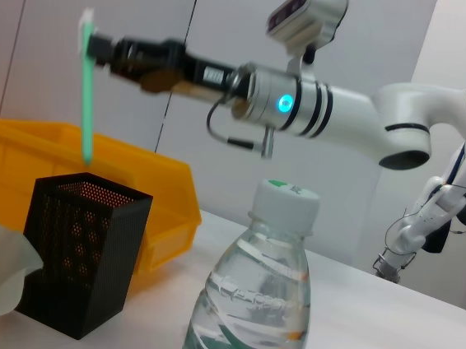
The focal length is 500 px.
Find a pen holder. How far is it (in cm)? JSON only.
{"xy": [87, 221], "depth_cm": 38.6}
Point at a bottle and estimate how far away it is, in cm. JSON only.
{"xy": [253, 300], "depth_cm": 23.1}
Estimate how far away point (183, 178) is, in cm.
59.0
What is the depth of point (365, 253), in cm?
237.7
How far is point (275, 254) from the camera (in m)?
0.24
